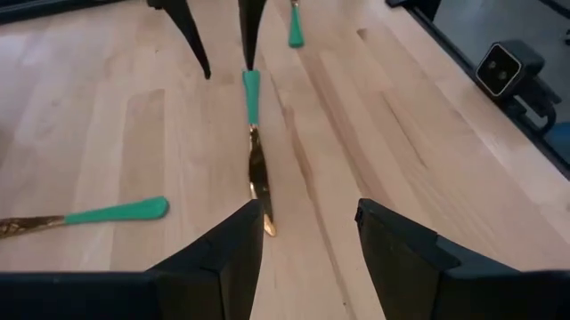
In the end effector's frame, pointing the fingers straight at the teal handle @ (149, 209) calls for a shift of 14 cm to the left and 8 cm down.
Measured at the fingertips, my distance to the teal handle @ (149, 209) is 22 cm.
